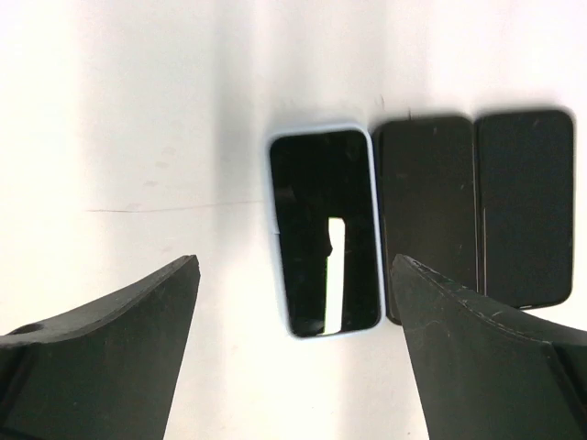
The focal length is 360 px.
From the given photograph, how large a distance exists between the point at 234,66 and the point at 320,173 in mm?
95

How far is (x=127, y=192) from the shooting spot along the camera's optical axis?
9.79 inches

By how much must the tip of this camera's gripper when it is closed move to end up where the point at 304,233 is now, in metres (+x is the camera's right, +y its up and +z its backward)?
(0.006, 0.009, -0.104)

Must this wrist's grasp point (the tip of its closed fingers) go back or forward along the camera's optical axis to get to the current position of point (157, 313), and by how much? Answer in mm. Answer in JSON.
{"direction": "back", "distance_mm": 43}

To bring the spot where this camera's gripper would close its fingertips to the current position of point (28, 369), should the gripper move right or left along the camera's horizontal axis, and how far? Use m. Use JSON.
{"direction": "left", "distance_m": 0.042}

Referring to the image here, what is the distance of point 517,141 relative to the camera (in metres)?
0.260

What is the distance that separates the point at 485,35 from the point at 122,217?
0.293 meters

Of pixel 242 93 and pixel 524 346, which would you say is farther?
pixel 242 93

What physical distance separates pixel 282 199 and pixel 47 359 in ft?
0.641

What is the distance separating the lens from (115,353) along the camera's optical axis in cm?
8.3

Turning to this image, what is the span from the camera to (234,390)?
273mm

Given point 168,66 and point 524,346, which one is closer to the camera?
point 524,346

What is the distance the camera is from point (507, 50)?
0.263 metres

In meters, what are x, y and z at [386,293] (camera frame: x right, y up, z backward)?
(0.066, -0.053, -0.266)

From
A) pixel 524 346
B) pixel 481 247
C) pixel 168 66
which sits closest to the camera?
pixel 524 346

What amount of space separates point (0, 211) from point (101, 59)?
4.90 inches

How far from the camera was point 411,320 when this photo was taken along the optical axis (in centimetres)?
12.7

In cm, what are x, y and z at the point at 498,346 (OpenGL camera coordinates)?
(4.1, -2.5, -7.2)

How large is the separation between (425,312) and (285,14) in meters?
0.222

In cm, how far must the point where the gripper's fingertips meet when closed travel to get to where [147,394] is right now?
7.2

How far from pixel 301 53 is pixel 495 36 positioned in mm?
145

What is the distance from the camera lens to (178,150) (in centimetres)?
24.9

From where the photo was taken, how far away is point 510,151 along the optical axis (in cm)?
26.1

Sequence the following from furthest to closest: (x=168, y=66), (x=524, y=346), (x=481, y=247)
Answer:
(x=481, y=247) > (x=168, y=66) > (x=524, y=346)

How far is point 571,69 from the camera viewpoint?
0.883 ft

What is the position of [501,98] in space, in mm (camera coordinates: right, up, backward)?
(153, 93, -267)

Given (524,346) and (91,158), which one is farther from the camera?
(91,158)
